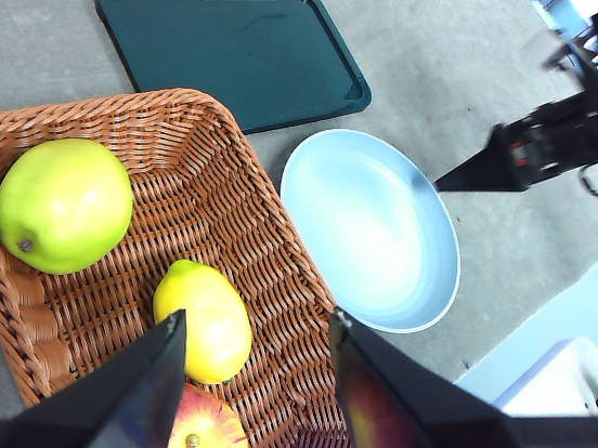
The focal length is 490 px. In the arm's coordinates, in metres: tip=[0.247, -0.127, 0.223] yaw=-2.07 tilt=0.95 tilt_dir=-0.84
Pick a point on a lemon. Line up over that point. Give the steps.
Lemon: at (219, 330)
Where the gripper would land: (109, 429)
Offset right in the image ≈ 0.045 m
Offset up in the image ≈ 0.049 m
Image right, in the arm's axes = (cos(yaw), sin(yaw)) = (cos(-2.07), sin(-2.07)) = (-0.479, -0.878)
Image up, in the arm's axes = (-sin(yaw), cos(yaw)) = (0.878, -0.479)
Move = offset right × image right + offset up × image up = 0.045 × (-0.479, -0.878) + 0.049 × (0.878, -0.479) = (0.021, -0.063) m
Goal = tip + move = (0.247, -0.127) + (0.021, -0.063) = (0.268, -0.190) m
Length of the move = √(0.021² + (-0.063)²) = 0.066 m
Lined up to begin with (within 0.02 m)? 0.066 ≥ 0.02, so no
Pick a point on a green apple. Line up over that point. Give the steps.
Green apple: at (64, 197)
Where the gripper would land: (109, 429)
Offset right in the image ≈ -0.055 m
Offset up in the image ≈ 0.105 m
Image right, in the arm's axes = (cos(yaw), sin(yaw)) = (cos(-2.07), sin(-2.07)) = (-0.479, -0.878)
Image up, in the arm's axes = (-sin(yaw), cos(yaw)) = (0.878, -0.479)
Move = offset right × image right + offset up × image up = -0.055 × (-0.479, -0.878) + 0.105 × (0.878, -0.479) = (0.119, -0.002) m
Goal = tip + move = (0.247, -0.127) + (0.119, -0.002) = (0.366, -0.129) m
Length of the move = √(0.119² + (-0.002)²) = 0.119 m
Lined up to begin with (within 0.02 m)? 0.119 ≥ 0.02, so no
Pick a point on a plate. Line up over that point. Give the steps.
Plate: at (371, 216)
Where the gripper would land: (109, 429)
Offset right in the image ≈ 0.225 m
Offset up in the image ≈ 0.207 m
Image right, in the arm's axes = (cos(yaw), sin(yaw)) = (cos(-2.07), sin(-2.07)) = (-0.479, -0.878)
Image up, in the arm's axes = (-sin(yaw), cos(yaw)) = (0.878, -0.479)
Move = offset right × image right + offset up × image up = 0.225 × (-0.479, -0.878) + 0.207 × (0.878, -0.479) = (0.074, -0.297) m
Goal = tip + move = (0.247, -0.127) + (0.074, -0.297) = (0.321, -0.424) m
Length of the move = √(0.074² + (-0.297)²) = 0.306 m
Lined up to begin with (within 0.02 m)? 0.306 ≥ 0.02, so no
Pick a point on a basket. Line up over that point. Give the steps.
Basket: at (209, 208)
Where the gripper would land: (109, 429)
Offset right in the image ≈ 0.049 m
Offset up in the image ≈ 0.161 m
Image right, in the arm's axes = (cos(yaw), sin(yaw)) = (cos(-2.07), sin(-2.07)) = (-0.479, -0.878)
Image up, in the arm's axes = (-sin(yaw), cos(yaw)) = (0.878, -0.479)
Move = offset right × image right + offset up × image up = 0.049 × (-0.479, -0.878) + 0.161 × (0.878, -0.479) = (0.118, -0.120) m
Goal = tip + move = (0.247, -0.127) + (0.118, -0.120) = (0.365, -0.247) m
Length of the move = √(0.118² + (-0.120)²) = 0.168 m
Lined up to begin with (within 0.02 m)? 0.168 ≥ 0.02, so no
